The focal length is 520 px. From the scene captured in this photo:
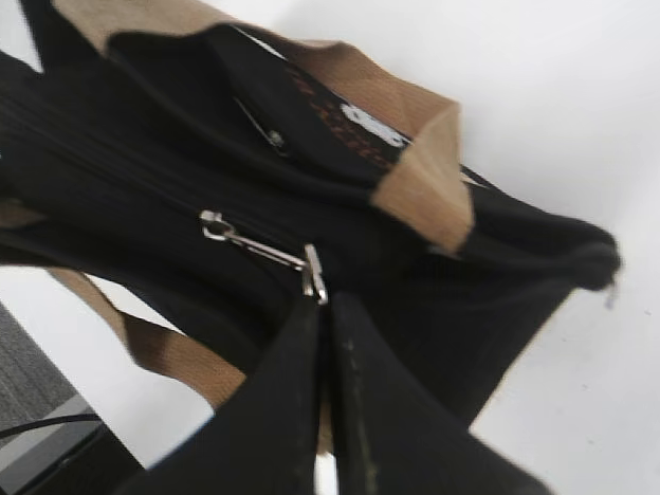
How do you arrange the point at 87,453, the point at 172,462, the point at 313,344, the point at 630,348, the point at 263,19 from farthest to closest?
1. the point at 87,453
2. the point at 263,19
3. the point at 630,348
4. the point at 313,344
5. the point at 172,462

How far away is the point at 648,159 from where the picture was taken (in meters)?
0.271

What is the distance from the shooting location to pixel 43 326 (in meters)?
0.358

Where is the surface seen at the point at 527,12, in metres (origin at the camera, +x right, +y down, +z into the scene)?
(0.109, -0.130, 0.284)

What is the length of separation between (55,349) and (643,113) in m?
0.385

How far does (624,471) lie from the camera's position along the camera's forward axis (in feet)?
0.904

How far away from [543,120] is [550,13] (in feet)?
0.193

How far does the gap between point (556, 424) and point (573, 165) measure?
139 mm

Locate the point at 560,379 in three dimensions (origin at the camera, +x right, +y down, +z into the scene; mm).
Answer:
(123, 70, 282)

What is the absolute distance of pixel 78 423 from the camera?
69.1 cm

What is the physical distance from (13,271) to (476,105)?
0.324m

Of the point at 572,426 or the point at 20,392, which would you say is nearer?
the point at 572,426

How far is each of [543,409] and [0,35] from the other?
0.426 meters

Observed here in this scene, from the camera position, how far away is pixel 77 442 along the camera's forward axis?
66.7cm

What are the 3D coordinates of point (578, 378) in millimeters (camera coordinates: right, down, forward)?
(132, 69, 280)

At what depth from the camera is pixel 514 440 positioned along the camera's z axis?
0.944ft

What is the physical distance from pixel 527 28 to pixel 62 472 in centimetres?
65.3

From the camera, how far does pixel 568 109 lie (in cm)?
28.0

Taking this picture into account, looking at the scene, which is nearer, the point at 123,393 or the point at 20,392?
the point at 123,393

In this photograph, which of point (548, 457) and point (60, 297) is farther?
point (60, 297)

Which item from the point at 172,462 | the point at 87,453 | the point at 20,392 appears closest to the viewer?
the point at 172,462

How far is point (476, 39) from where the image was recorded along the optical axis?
0.290 m

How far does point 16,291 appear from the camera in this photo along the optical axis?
1.188 feet
